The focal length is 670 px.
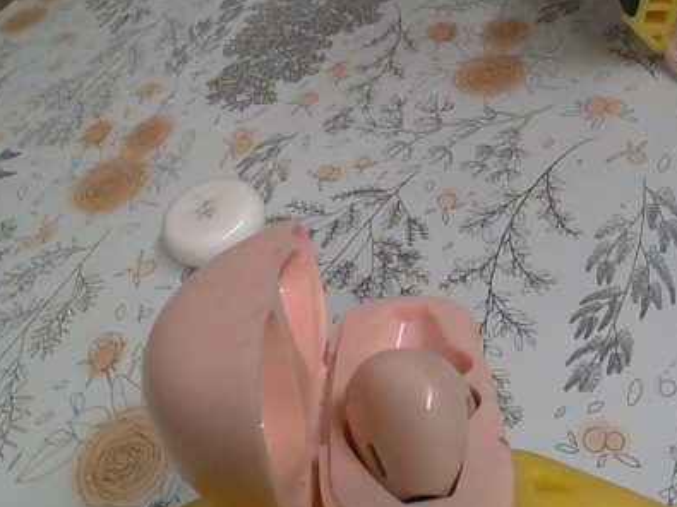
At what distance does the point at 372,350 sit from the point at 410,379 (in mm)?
23

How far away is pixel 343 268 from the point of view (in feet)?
0.98

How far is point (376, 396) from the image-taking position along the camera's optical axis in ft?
0.22

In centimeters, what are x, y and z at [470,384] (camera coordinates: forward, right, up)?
(8.0, 1.6, -1.6)

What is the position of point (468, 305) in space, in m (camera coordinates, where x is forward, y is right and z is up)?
(0.269, 0.053, -0.021)

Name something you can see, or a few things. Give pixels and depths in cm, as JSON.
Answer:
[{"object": "earbud", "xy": [412, 420], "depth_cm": 6.5}, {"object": "open pink charging case", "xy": [239, 377], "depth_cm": 6.3}]

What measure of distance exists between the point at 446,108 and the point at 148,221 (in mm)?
167

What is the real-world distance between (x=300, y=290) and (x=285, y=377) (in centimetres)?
1.7

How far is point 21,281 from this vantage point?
353 millimetres

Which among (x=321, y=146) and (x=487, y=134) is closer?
(x=487, y=134)

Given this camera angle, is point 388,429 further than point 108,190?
No

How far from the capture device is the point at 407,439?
2.55 inches

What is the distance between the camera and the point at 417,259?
0.956 ft

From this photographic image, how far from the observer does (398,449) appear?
0.07 meters

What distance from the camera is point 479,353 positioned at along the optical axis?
0.285 ft

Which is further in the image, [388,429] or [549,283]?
[549,283]

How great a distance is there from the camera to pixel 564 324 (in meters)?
0.25
